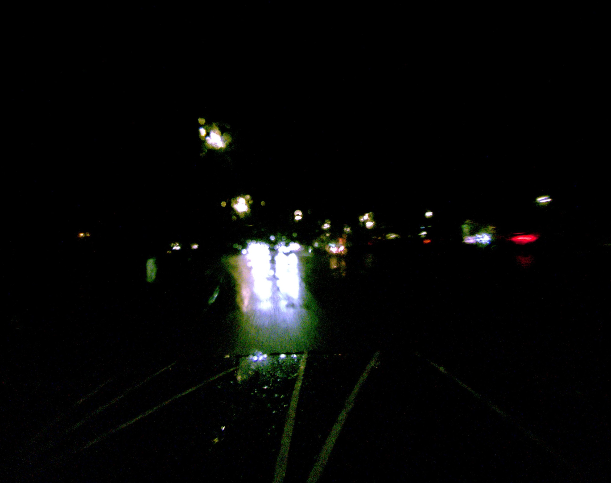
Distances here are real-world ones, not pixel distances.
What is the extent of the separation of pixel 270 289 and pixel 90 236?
73163mm

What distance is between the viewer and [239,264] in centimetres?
1811

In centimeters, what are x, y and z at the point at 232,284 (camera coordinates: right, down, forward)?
(-328, 179, 951)

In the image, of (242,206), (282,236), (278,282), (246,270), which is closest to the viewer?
(278,282)

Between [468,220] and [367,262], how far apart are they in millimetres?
7884

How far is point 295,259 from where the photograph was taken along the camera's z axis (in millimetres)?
19684

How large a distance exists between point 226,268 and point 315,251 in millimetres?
9358

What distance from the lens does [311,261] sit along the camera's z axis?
57.0ft

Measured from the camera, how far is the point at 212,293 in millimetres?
7251

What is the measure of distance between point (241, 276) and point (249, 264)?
6798mm

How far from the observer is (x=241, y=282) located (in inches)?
384

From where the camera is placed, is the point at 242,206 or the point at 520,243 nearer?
the point at 520,243

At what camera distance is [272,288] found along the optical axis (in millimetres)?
8136

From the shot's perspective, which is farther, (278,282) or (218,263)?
(218,263)

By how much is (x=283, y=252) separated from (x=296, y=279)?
22539mm

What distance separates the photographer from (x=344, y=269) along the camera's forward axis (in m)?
12.0

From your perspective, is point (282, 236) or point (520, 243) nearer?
point (520, 243)

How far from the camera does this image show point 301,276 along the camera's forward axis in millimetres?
10204

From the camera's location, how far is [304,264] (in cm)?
1472

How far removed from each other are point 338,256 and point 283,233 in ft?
156

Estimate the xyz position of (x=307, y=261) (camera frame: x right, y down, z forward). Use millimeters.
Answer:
(19, 1428, 17834)

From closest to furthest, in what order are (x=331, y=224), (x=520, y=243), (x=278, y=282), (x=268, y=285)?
1. (x=268, y=285)
2. (x=278, y=282)
3. (x=520, y=243)
4. (x=331, y=224)

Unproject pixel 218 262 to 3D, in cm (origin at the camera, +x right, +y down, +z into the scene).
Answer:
(-915, 189, 2216)
